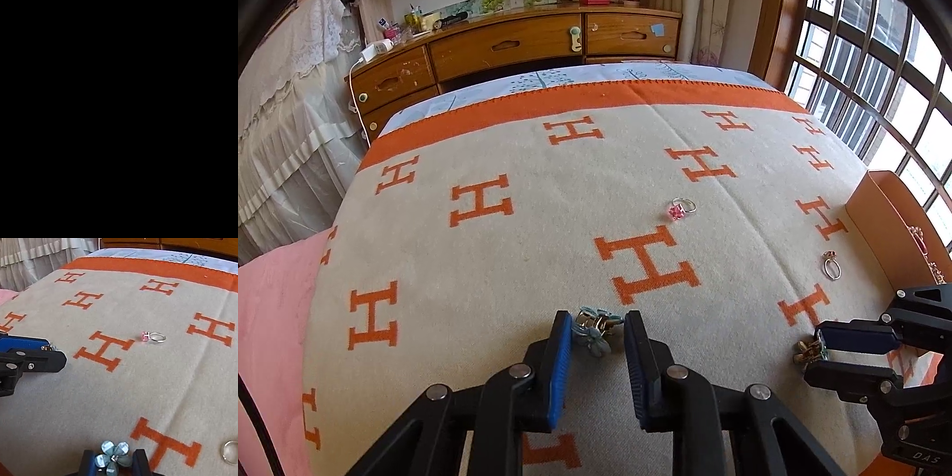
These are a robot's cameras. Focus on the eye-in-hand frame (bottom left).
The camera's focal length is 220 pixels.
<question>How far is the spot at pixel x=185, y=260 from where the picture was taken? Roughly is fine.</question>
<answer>15 inches.</answer>
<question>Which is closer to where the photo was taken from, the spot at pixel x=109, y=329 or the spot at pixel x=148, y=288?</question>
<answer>The spot at pixel x=109, y=329.</answer>
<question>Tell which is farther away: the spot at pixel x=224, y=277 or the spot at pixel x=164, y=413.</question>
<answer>The spot at pixel x=224, y=277.</answer>
